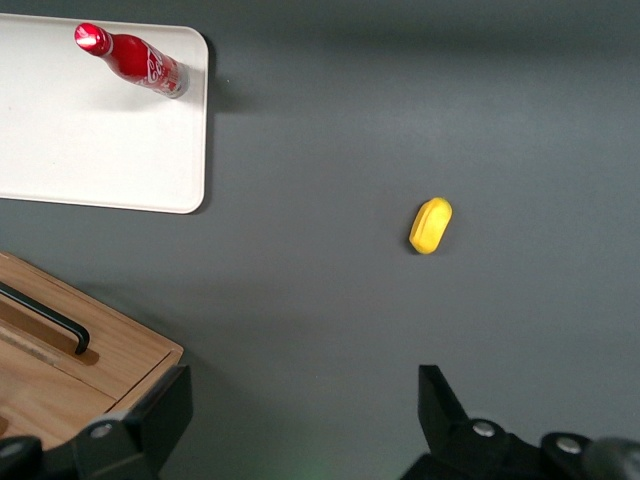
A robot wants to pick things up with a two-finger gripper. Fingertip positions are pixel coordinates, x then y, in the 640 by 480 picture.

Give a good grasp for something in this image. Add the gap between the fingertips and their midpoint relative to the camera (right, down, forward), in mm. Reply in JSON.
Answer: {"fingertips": [[410, 215], [445, 232]], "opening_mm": 57, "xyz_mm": [151, -24, 562]}

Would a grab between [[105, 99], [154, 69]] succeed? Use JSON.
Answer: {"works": false, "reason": "misses"}

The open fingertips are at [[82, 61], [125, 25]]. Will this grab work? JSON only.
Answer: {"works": true}

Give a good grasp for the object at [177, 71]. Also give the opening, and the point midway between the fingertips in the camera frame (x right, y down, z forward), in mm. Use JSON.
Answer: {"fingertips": [[101, 71], [119, 27]], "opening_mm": 50, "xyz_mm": [-228, -204, 407]}

